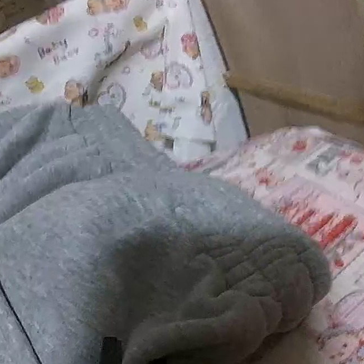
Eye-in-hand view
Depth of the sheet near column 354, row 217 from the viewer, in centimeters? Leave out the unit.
17.0

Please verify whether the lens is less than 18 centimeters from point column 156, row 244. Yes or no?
yes

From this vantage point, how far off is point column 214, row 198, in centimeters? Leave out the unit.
15.1

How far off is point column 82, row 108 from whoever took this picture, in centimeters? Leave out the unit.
32.5

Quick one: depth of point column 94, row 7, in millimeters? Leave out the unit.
308

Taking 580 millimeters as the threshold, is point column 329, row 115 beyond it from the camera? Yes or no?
no

